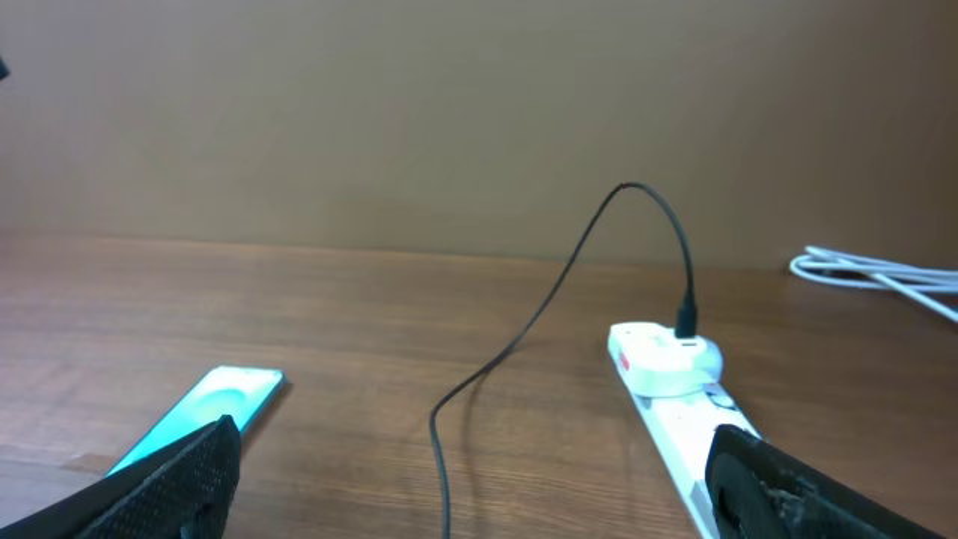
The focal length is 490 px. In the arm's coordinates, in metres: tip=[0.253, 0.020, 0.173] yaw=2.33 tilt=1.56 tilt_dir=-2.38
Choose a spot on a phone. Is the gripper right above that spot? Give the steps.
Phone: at (234, 391)
Spot straight below the gripper: below the image
Error right in the image: about -0.191 m
Error up in the image: about 0.233 m
Image right, in the arm's axes = (cos(yaw), sin(yaw)) = (cos(2.33), sin(2.33)) = (-0.688, 0.725)
Image up, in the arm's axes = (-sin(yaw), cos(yaw)) = (-0.725, -0.688)
Move = error right * image right + error up * image up = -0.191 * (-0.688, 0.725) + 0.233 * (-0.725, -0.688) = (-0.038, -0.299) m
New position = tip + move = (0.253, 0.020) + (-0.038, -0.299) = (0.215, -0.279) m
Length of the move = sqrt((-0.038)^2 + (-0.299)^2) = 0.301 m
Lined up (within 0.02 m)? 0.301 >= 0.02, so no
